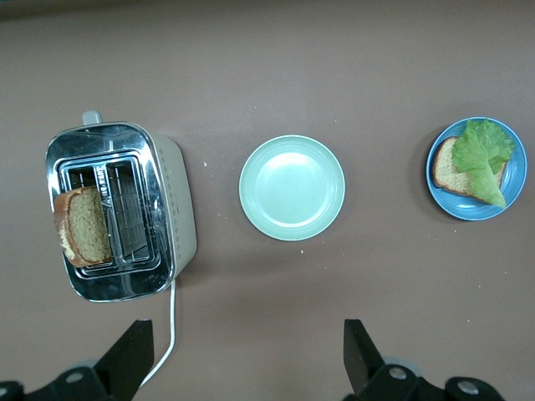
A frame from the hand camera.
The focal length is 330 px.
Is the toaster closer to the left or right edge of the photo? Left
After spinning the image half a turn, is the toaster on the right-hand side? Yes
